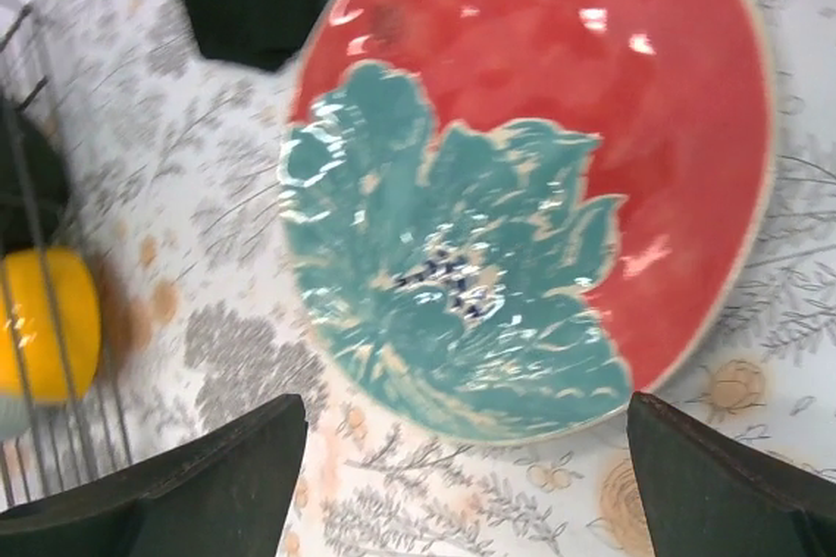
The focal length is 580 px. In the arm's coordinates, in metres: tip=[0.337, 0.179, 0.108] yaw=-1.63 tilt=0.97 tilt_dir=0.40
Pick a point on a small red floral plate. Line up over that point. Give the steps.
Small red floral plate: pixel (526, 159)
Going straight down, the gripper lands at: (576, 379)
Gap right in the picture ≈ -0.025 m
Gap up in the picture ≈ 0.085 m
Picture right, in the arm's axes = (cos(yaw), sin(yaw)) = (cos(-1.63), sin(-1.63)) = (-0.059, -0.998)
Picture up, in the arm's axes = (-sin(yaw), cos(yaw)) = (0.998, -0.059)
Move = gap right × picture right + gap up × picture up = -0.025 × (-0.059, -0.998) + 0.085 × (0.998, -0.059) = (0.086, 0.020) m
New position = tip + move = (0.337, 0.179) + (0.086, 0.020) = (0.423, 0.199) m
Distance to move = √(0.086² + 0.020²) = 0.088 m
Already lined up (within 0.02 m)? 0.088 ≥ 0.02, so no
